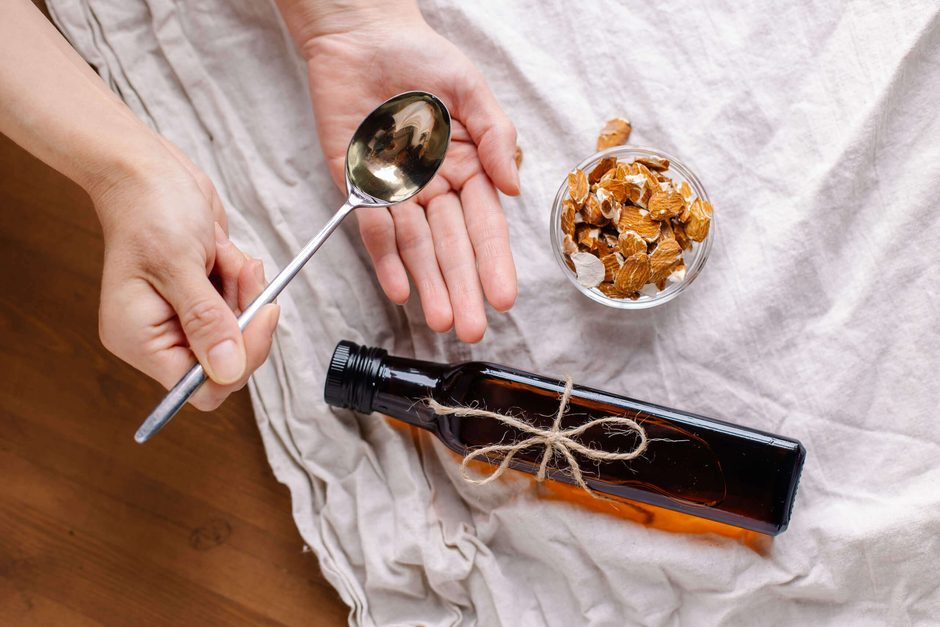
How wide does the hand have to open to take the dark glass bottle at (651, 476)? Round it.

Around 5 cm, I'd say.

What's the grasp width for the black bottle cap at (353, 376)? Round it.

Around 3 cm, I'd say.

gripper aperture needed for the glass bowl at (688, 255)? Round it.

Around 9 cm across.

